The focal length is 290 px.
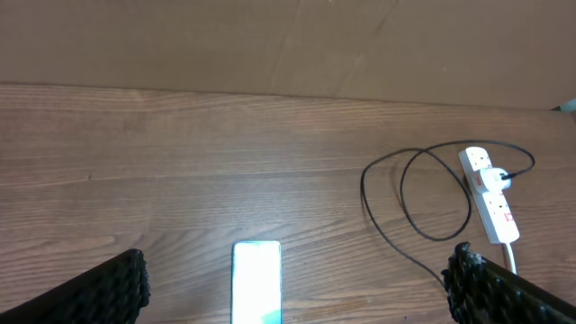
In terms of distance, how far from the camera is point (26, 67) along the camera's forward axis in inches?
17.37

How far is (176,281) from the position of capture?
1.403 ft

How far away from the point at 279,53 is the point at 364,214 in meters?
0.325

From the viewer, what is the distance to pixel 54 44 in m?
0.408

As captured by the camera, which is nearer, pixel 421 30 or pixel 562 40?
pixel 421 30

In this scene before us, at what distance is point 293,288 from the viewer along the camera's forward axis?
46.8cm

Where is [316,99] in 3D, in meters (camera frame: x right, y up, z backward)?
(0.057, 0.132, -0.614)

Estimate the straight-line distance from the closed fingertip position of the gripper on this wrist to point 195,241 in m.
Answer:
0.397

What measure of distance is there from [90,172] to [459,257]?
509mm

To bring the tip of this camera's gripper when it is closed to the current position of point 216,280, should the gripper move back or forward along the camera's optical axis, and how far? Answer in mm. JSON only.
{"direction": "forward", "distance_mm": 347}

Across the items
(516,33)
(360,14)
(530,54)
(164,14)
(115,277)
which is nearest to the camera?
(115,277)

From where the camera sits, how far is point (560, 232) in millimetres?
667

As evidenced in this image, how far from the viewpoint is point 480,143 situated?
70.0cm

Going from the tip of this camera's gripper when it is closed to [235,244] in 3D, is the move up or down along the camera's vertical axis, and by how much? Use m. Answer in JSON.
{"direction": "down", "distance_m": 0.096}

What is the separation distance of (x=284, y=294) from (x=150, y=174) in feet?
0.947

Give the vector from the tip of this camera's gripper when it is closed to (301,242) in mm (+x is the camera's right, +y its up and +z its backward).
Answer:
(23, -102, -402)

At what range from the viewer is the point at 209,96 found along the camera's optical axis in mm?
550

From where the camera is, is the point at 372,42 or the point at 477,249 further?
the point at 477,249

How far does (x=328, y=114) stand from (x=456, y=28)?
0.867ft

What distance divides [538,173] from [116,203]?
0.923 meters

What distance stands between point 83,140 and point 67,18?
0.591 ft

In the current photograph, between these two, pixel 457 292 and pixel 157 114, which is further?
pixel 157 114

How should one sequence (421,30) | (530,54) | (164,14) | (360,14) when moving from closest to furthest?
(164,14) → (360,14) → (421,30) → (530,54)

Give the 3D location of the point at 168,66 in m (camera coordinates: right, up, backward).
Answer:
(-0.197, 0.158, -0.477)

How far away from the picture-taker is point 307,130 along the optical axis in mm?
581

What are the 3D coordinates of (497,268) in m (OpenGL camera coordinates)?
(0.056, -0.029, -0.078)

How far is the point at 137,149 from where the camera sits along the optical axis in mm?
480
